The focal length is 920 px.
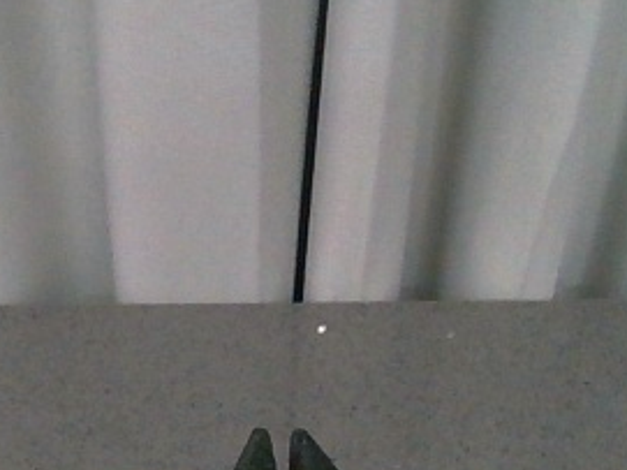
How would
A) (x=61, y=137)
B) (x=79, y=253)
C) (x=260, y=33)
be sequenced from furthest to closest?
(x=79, y=253) → (x=61, y=137) → (x=260, y=33)

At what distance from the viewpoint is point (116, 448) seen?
490 millimetres

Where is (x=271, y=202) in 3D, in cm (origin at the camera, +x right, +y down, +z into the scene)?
(-2.7, -2.0, 59.0)

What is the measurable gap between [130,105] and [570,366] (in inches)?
12.24

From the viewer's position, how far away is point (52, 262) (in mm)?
615

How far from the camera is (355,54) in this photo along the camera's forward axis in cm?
53.8

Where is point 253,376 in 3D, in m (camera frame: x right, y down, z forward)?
(-0.037, 0.085, 0.553)

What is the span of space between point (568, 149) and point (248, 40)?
0.208 m

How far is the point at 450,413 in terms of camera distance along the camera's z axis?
1.767 ft

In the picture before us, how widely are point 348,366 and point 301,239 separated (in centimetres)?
10.0

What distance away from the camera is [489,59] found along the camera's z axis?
0.576 m

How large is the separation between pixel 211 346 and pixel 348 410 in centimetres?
9.9

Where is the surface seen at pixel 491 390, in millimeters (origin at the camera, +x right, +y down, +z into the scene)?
(103, 92, 561)

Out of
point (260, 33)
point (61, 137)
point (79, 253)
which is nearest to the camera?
point (260, 33)

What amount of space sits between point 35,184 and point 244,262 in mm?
145

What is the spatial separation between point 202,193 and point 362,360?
143 millimetres

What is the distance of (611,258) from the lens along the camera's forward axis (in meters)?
0.679

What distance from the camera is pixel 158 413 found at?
51.8 centimetres

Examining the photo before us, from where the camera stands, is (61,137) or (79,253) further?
(79,253)

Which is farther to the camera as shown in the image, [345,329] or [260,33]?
[345,329]

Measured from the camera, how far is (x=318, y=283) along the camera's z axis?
0.630 metres

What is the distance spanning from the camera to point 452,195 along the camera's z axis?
0.631 m
